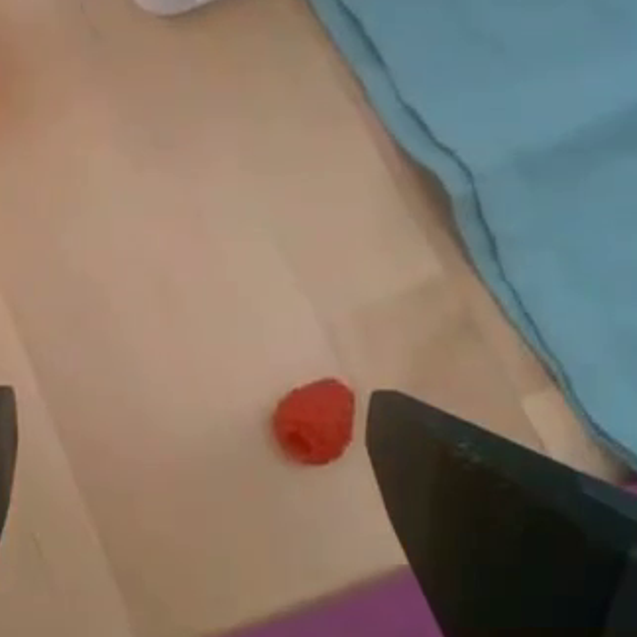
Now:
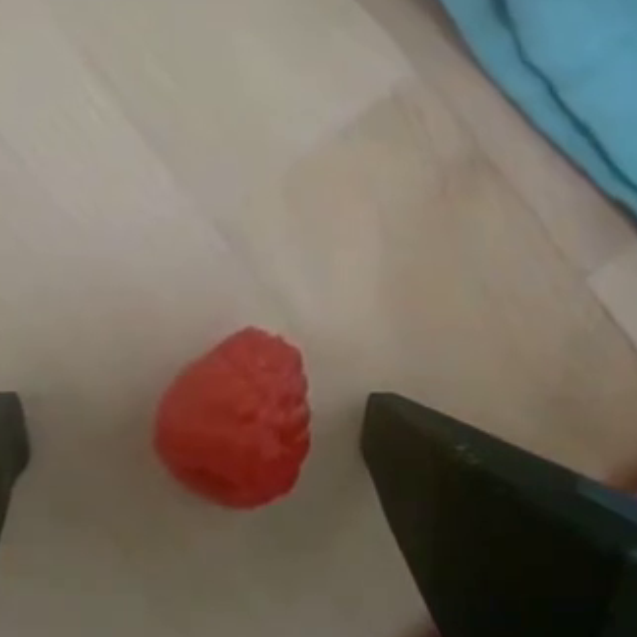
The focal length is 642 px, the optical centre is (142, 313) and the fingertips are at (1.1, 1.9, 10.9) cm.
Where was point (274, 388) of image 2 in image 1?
[338, 405]
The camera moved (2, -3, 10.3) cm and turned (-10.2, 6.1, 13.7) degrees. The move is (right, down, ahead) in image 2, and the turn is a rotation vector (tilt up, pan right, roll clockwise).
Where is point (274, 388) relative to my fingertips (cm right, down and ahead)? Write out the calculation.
In image 1: (338, 405)
Lens distortion: small
With the camera's turn undone = (338, 405) rotated by (10.2, -6.1, -13.7) degrees = (267, 251)
Disparity in y = 251 - 388 = -137 px
Pixels from centre = 251 - 313 = -62 px
Depth = (focal length * move down - pixels from centre * move ahead) / disparity = (642 * (-3) - (-62) * 10.3) / (-137) = (-1926 - (-638.6)) / (-137) = -1287.4 / (-137) = 9.4 cm
Right of the camera = (x - centre x) * depth / focal length = (274 - 142) * 9.4 / 642 = 1.9 cm
Down from the camera = (y - centre y) * depth / focal length = (388 - 313) * 9.4 / 642 = 1.1 cm
Offset = (right, down, depth) - fingertips = (1.9, 1.1, 9.4) - (1.1, 1.9, 10.9) = (0.8, -0.8, -1.5) cm
Between the fingers? maybe
